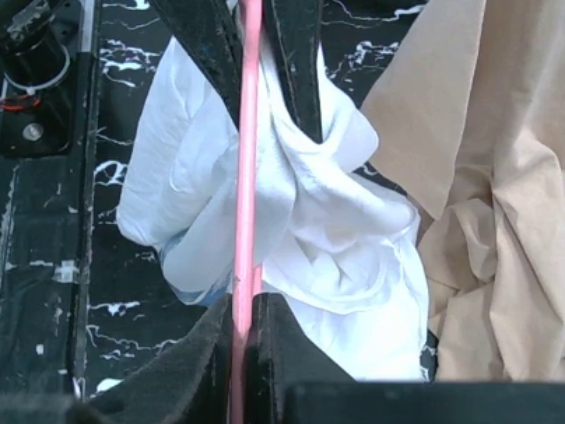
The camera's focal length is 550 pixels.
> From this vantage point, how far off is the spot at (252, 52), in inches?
~5.2 in
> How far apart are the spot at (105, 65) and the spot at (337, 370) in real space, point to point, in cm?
~55.7 cm
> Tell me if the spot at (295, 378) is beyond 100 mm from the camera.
no
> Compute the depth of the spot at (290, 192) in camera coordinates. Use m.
~0.154 m
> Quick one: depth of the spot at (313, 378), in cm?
~8.4 cm
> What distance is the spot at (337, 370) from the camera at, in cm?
~8.9 cm
